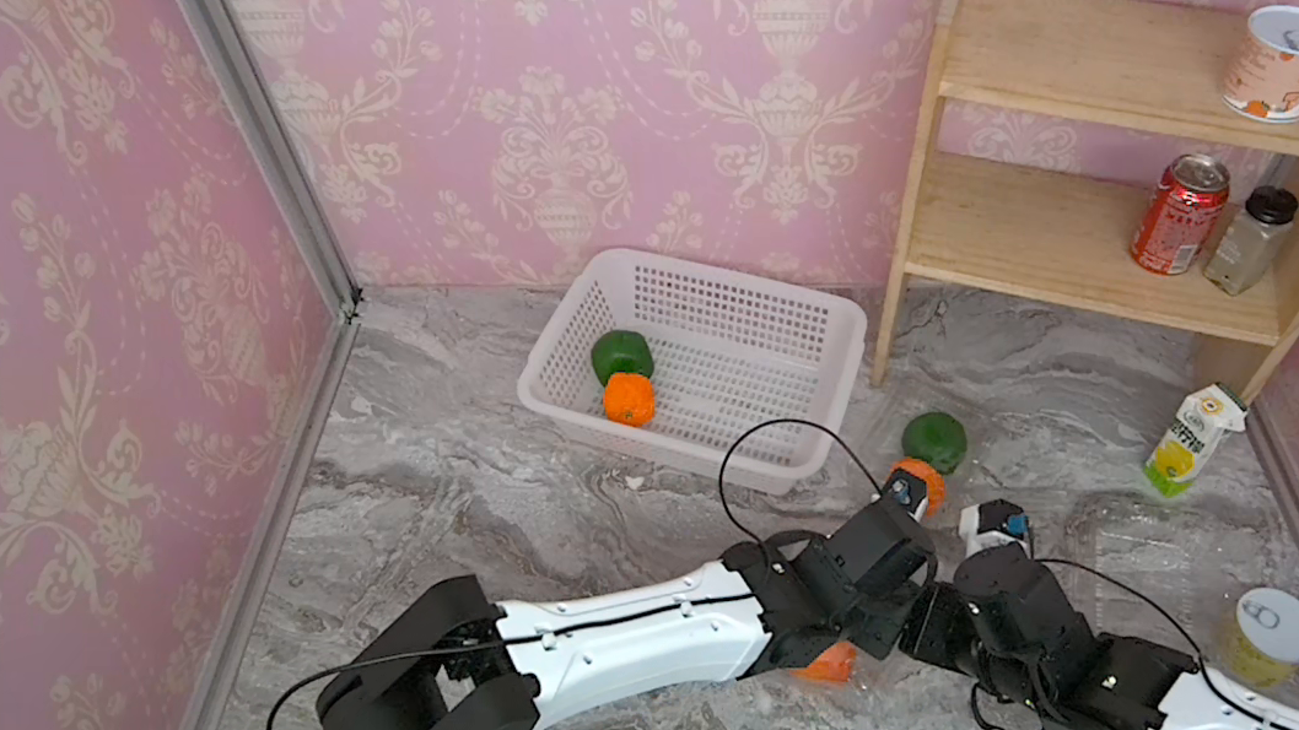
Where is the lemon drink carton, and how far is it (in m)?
(1180, 450), 0.974 m
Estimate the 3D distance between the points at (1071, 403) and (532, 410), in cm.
64.3
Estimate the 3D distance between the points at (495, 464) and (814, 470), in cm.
38.1
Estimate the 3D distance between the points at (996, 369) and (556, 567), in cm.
59.0
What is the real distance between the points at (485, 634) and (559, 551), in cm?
50.5
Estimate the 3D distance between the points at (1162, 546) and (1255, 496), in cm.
14.3
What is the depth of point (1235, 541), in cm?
99.5
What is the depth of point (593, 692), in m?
0.501
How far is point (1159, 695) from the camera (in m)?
0.583
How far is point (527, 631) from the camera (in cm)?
48.8
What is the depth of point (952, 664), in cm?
74.5
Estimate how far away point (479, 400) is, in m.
1.118
